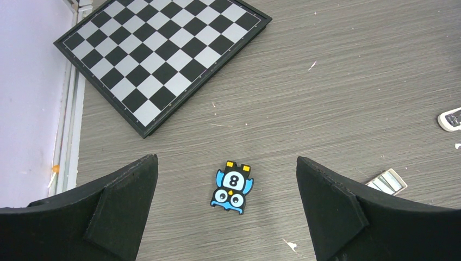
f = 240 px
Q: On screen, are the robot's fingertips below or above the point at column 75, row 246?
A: In the camera image, the robot's fingertips are above the point at column 75, row 246.
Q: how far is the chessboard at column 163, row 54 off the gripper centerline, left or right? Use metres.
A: Roughly 0.120 metres left.
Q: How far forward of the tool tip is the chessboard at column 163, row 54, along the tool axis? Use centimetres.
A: 30.0 centimetres along the approach axis.
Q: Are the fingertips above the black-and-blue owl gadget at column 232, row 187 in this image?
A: Yes.
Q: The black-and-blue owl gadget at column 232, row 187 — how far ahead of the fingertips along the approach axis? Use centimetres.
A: 7.0 centimetres along the approach axis.
